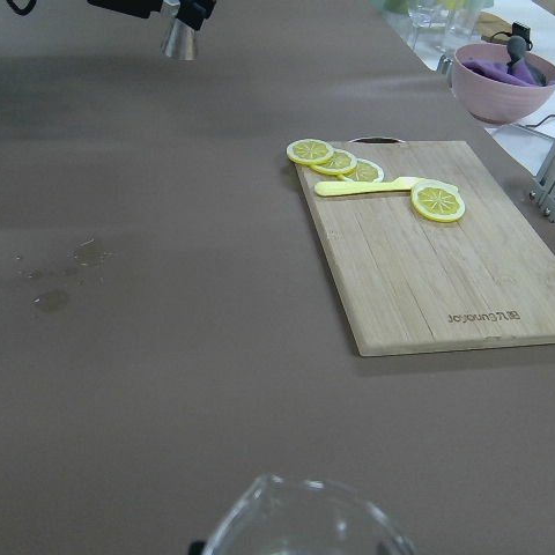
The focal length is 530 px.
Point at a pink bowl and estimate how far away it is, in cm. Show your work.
Pixel: (491, 101)
Endpoints: (452, 72), (547, 98)
Apparent span = √((547 - 452)² + (98 - 72)²) = 98 px
Real span ≈ 17.0 cm
Distance = focal length × real span / apparent span = 530 × 17.0 / 98 = 91.9 cm
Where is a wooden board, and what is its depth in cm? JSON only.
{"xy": [426, 286], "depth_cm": 51.0}
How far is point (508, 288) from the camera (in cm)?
51.6
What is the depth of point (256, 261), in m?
0.540
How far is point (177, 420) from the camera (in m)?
0.408
